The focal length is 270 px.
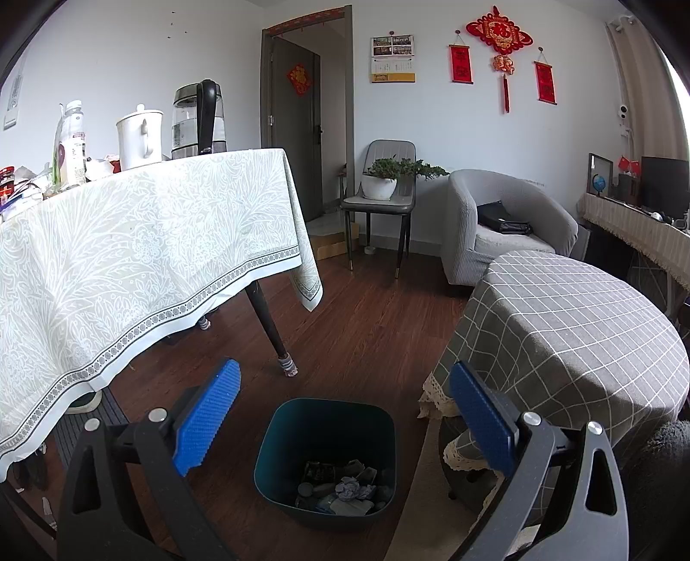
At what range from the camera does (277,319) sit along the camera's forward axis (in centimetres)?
120.7

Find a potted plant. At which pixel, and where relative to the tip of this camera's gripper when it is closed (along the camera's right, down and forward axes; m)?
[381,181], offset (0.232, -0.652, 1.342)

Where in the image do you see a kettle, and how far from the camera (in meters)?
(198, 116), 0.438 meters

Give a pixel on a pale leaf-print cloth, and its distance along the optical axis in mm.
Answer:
[129, 259], 301 mm

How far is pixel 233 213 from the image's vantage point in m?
0.47

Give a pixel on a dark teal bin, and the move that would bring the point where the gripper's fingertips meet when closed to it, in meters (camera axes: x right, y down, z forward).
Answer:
[327,457], offset (-0.036, 0.389, 0.426)

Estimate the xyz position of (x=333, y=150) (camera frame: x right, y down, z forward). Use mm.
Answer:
(-104, -1532, 2723)

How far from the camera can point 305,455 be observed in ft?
1.78

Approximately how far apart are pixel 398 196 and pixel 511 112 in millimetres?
1043

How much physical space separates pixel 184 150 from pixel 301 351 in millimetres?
808

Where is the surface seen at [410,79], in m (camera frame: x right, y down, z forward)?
(0.469, -1.430, 1.382)

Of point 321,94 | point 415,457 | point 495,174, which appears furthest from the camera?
point 321,94

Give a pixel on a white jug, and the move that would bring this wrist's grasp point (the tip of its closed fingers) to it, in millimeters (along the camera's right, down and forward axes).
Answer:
(138, 138), offset (-332, -274, 151)

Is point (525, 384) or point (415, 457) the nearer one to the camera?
point (525, 384)

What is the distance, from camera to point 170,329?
0.39 m

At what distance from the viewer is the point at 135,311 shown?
0.33m

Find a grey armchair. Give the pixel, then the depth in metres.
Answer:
(507,243), 1.084 metres

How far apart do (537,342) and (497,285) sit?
0.459 feet

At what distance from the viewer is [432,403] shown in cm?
69.3

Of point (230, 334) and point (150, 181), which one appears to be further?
point (230, 334)

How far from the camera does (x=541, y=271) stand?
412mm

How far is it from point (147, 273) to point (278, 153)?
0.38m

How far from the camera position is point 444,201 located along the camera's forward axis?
165.4 centimetres
